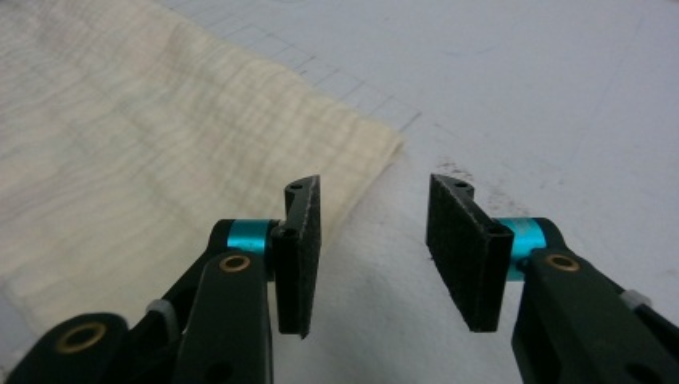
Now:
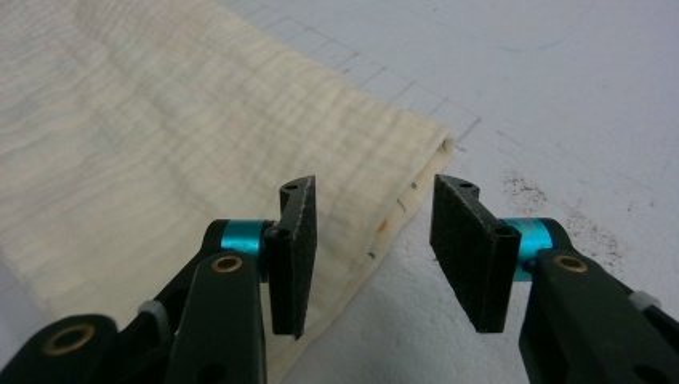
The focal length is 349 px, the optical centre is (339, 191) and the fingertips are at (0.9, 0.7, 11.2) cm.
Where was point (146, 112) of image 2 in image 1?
[124, 128]
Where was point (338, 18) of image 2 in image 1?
[298, 25]
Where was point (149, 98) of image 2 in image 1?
[128, 116]
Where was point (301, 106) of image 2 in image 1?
[267, 116]
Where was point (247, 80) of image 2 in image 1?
[217, 97]
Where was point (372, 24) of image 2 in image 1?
[328, 31]
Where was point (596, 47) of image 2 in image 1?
[525, 52]
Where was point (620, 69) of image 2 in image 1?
[544, 71]
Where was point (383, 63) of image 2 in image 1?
[337, 65]
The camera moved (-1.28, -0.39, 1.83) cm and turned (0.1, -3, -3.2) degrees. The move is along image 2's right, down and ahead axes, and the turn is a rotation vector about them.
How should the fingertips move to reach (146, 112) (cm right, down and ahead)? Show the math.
In image 1: (124, 128)
Lens distortion: small
With the camera's turn undone = (124, 128) rotated by (-0.1, 3, 3.2) degrees = (152, 119)
Disparity in y = 119 - 112 = 7 px, too small to triangulate
Depth ≈ 16.6 cm
Right of the camera = (x - centre x) · depth / focal length = (146 - 339) · 16.6 / 349 = -9.2 cm
Down from the camera = (y - centre y) · depth / focal length = (112 - 191) · 16.6 / 349 = -3.8 cm
From the fingertips = (right, down, depth) - fingertips = (-9.2, -3.8, 16.6) - (0.9, 0.7, 11.2) = (-10.1, -4.5, 5.4) cm
Between the fingers? no
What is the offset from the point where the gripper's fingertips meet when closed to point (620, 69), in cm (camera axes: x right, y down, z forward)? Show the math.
In image 1: (544, 71)
Lens distortion: small
With the camera's turn undone = (544, 71) rotated by (-0.1, 3, 3.2) degrees = (576, 80)
Disparity in x = 576 - 620 = -44 px
Pixels from centre = 576 - 339 = 237 px
Depth = (focal length · move right - pixels from centre · move ahead) / disparity = (349 · (-1.28) - 237 · 1.83) / (-44) = (-446.72 - 433.71) / (-44) = -880.43 / (-44) = 20.0 cm
Right of the camera ≈ 16.3 cm
Down from the camera ≈ -7.1 cm
From the fingertips = (right, down, depth) - fingertips = (16.3, -7.1, 20.0) - (0.9, 0.7, 11.2) = (15.4, -7.8, 8.8) cm
Between the fingers? no
